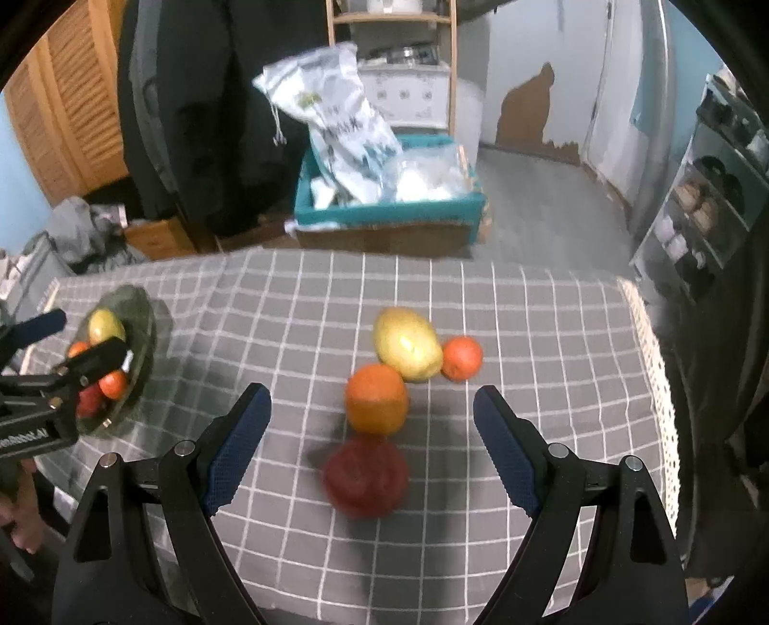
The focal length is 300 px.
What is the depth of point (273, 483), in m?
0.236
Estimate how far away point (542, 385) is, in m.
0.281
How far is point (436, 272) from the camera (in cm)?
34.8
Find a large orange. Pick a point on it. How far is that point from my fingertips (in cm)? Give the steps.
Where the fingertips would meet: pixel (374, 392), depth ≈ 12.9 cm
Large orange: pixel (375, 395), depth ≈ 23.0 cm
Forward = object depth - fingertip depth = 23.0 - 12.9 = 10.1 cm
Right of the fingertips ≈ 0.1 cm
Down from the fingertips ≈ 3.1 cm
Distance = √(forward² + right² + down²) = √(10.1² + 0.1² + 3.1²) = 10.6 cm
